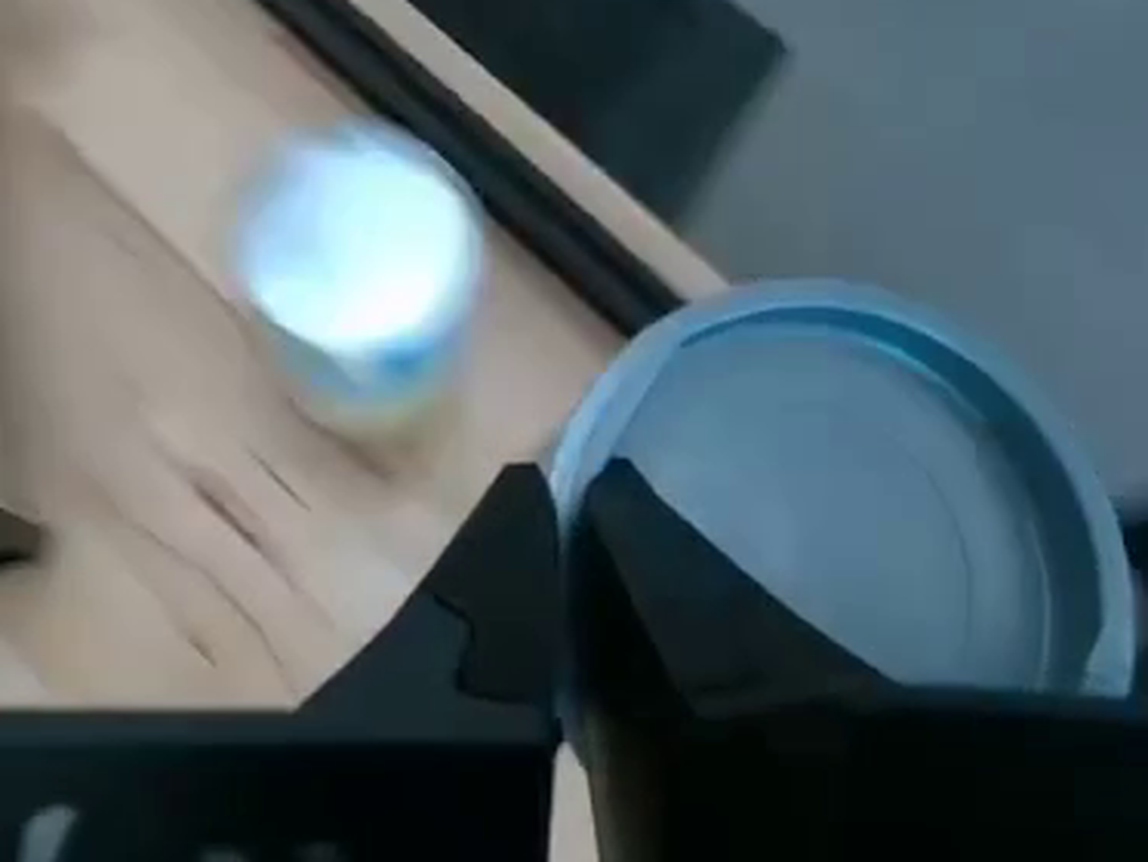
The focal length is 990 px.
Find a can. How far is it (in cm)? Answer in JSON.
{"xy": [361, 213], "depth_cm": 27.8}
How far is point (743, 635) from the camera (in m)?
0.067
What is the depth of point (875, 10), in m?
1.212
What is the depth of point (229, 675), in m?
0.329
